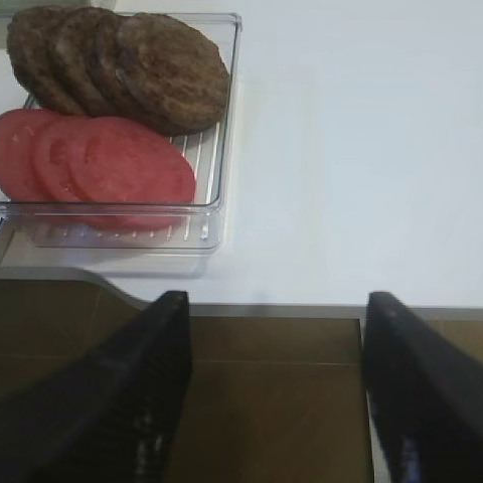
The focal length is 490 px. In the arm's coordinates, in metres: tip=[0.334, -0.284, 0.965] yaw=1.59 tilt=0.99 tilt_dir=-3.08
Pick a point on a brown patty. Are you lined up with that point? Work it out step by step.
Brown patty: pixel (71, 40)
Going straight down, the gripper lands at: (295, 469)
Offset right in the picture ≈ -0.143 m
Offset up in the picture ≈ 0.250 m
Picture right, in the arm's axes = (cos(yaw), sin(yaw)) = (cos(1.59), sin(1.59)) = (-0.019, 1.000)
Picture up, in the arm's axes = (-sin(yaw), cos(yaw)) = (-1.000, -0.019)
Move = offset right * picture right + offset up * picture up = -0.143 * (-0.019, 1.000) + 0.250 * (-1.000, -0.019) = (-0.247, -0.148) m
New position = tip + move = (0.334, -0.284) + (-0.247, -0.148) = (0.087, -0.432) m
Distance to move = sqrt((-0.247)^2 + (-0.148)^2) = 0.288 m
Lined up (within 0.02 m)? 0.288 >= 0.02, so no
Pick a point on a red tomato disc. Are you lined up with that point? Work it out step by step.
Red tomato disc: pixel (11, 133)
Going straight down, the gripper lands at: (295, 469)
Offset right in the picture ≈ -0.162 m
Offset up in the picture ≈ 0.170 m
Picture right, in the arm's axes = (cos(yaw), sin(yaw)) = (cos(1.59), sin(1.59)) = (-0.019, 1.000)
Picture up, in the arm's axes = (-sin(yaw), cos(yaw)) = (-1.000, -0.019)
Move = offset right * picture right + offset up * picture up = -0.162 * (-0.019, 1.000) + 0.170 * (-1.000, -0.019) = (-0.167, -0.165) m
New position = tip + move = (0.334, -0.284) + (-0.167, -0.165) = (0.167, -0.449) m
Distance to move = sqrt((-0.167)^2 + (-0.165)^2) = 0.235 m
Lined up (within 0.02 m)? 0.235 >= 0.02, so no
